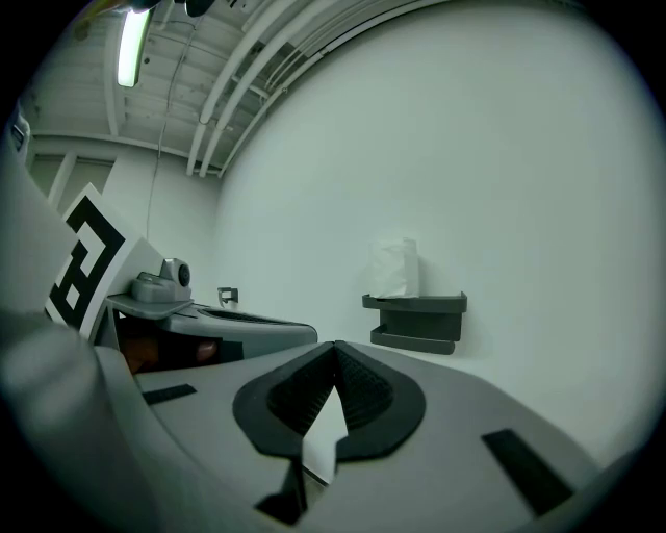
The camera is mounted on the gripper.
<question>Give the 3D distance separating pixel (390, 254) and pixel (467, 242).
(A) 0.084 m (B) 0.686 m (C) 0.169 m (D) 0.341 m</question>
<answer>C</answer>
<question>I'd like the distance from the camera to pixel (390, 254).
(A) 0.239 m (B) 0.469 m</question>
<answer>A</answer>
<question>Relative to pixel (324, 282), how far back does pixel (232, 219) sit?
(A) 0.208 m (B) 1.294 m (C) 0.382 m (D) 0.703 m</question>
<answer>D</answer>
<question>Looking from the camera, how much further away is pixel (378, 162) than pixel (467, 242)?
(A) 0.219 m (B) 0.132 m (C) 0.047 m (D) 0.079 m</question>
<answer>B</answer>
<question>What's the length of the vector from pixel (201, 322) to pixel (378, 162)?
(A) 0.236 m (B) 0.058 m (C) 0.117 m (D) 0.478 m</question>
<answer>D</answer>
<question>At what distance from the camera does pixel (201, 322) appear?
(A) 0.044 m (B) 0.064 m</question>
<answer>B</answer>
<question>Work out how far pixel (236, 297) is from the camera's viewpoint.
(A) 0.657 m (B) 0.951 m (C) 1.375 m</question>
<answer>B</answer>
